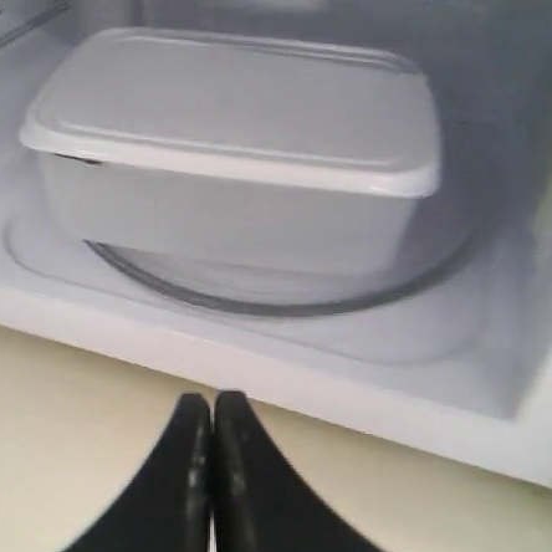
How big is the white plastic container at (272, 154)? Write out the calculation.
Actual size ~ 18.1 cm
Opposite edges: (23, 129), (438, 170)
Apparent size = sqrt((438 - 23)**2 + (170 - 129)**2) = 417 px
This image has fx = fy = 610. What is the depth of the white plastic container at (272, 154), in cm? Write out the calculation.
Distance = focal length * actual size / apparent size = 610 * 18.1 / 417 = 26.5 cm
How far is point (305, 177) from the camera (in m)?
0.259
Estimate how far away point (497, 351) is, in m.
0.272
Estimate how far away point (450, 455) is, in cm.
27.4
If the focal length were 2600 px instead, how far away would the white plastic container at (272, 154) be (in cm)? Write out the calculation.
Distance = focal length * actual size / apparent size = 2600 * 18.1 / 417 = 112.9 cm
